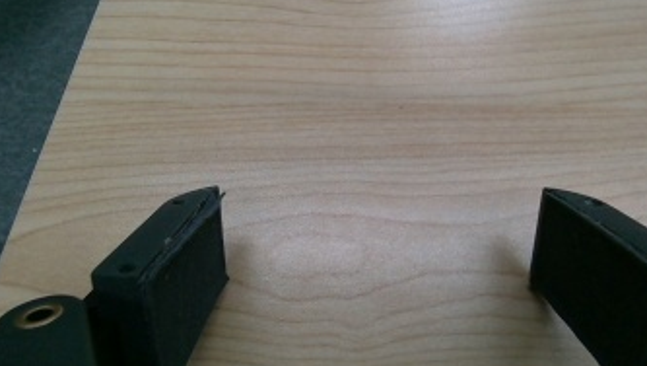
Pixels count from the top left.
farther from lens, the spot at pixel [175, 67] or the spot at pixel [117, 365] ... The spot at pixel [175, 67]
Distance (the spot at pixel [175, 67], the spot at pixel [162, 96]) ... 1.2cm
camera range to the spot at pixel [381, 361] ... 9.9cm
